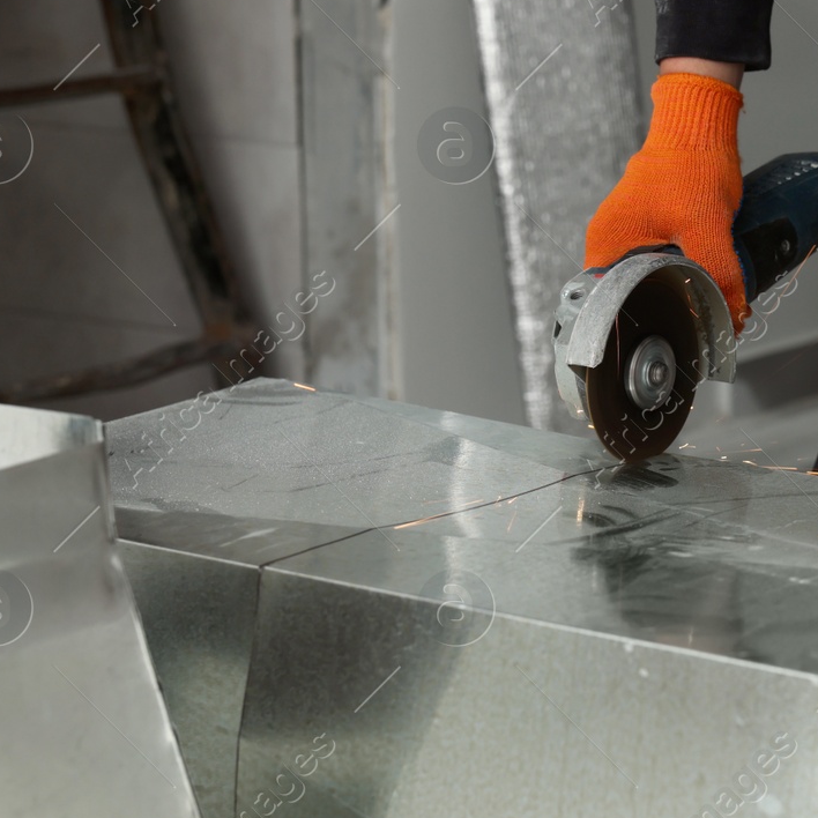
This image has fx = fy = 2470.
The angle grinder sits 1.43 m from the camera.
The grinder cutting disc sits 1.39 m from the camera.
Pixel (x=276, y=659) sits 1.18 m from the camera.
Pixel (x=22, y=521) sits 1.00 m from the camera.
